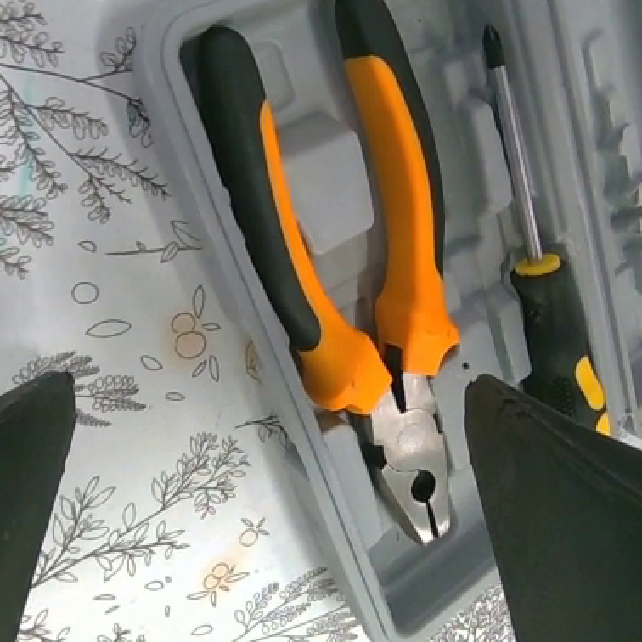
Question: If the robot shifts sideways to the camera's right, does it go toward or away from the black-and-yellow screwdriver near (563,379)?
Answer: toward

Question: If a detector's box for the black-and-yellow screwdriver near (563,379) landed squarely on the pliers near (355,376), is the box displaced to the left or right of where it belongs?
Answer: left

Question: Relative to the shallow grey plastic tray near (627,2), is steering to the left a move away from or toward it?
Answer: away from

